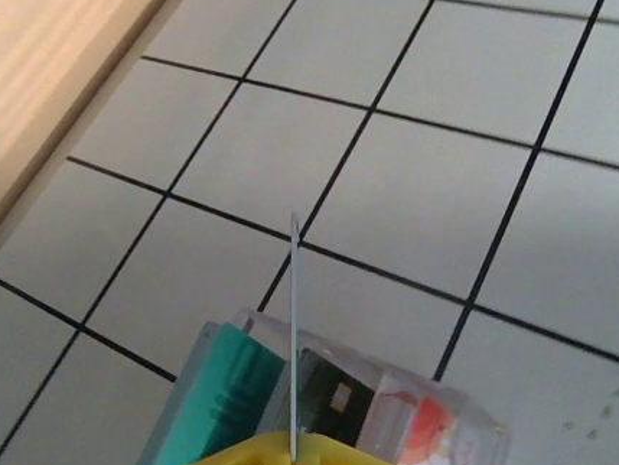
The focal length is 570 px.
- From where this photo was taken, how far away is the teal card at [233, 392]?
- I'd estimate 22.8 cm.
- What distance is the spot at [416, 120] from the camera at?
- About 35.0 cm.
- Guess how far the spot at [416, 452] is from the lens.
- It's about 21.2 cm away.
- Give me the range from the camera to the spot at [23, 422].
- It's roughly 31.2 cm from the lens.
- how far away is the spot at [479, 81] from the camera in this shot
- 35.3 cm from the camera.
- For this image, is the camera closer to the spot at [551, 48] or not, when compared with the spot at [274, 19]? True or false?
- True.
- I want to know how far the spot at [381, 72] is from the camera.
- About 37.5 cm from the camera.
